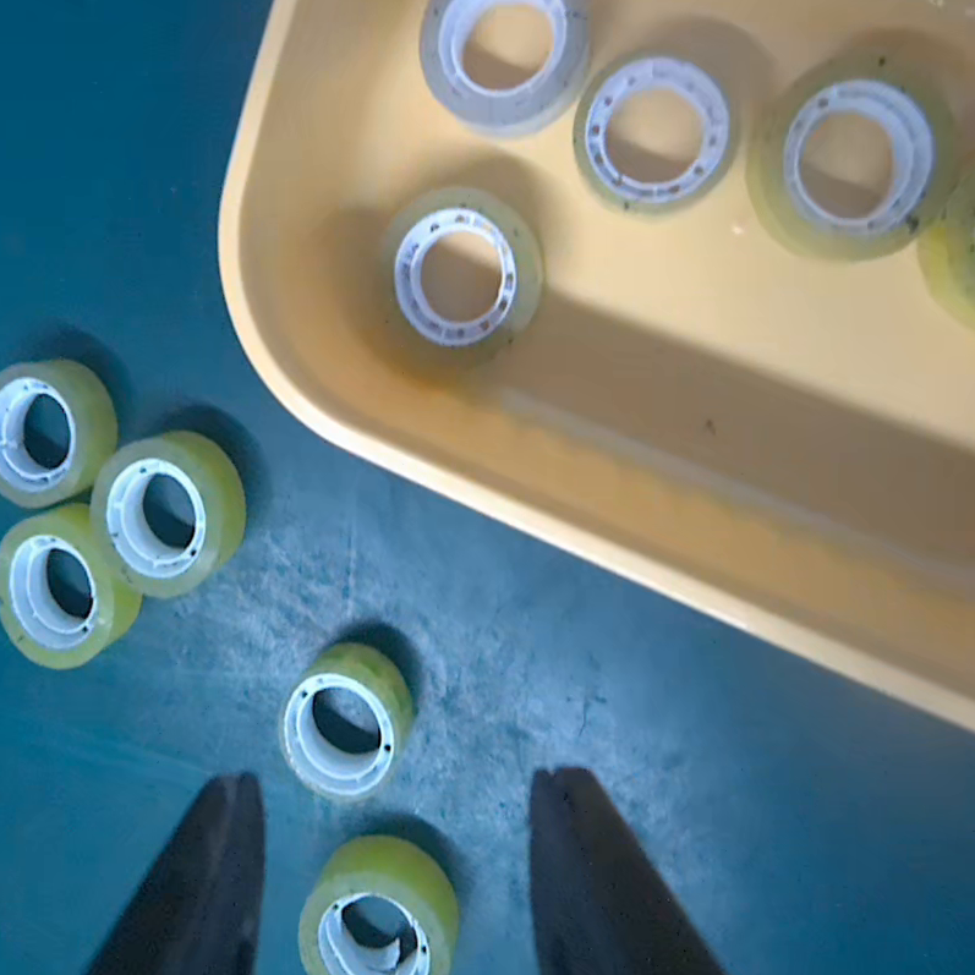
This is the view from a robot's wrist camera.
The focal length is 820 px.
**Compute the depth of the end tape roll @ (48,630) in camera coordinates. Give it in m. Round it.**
~0.28 metres

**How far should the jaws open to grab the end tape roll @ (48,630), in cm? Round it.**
~5 centimetres

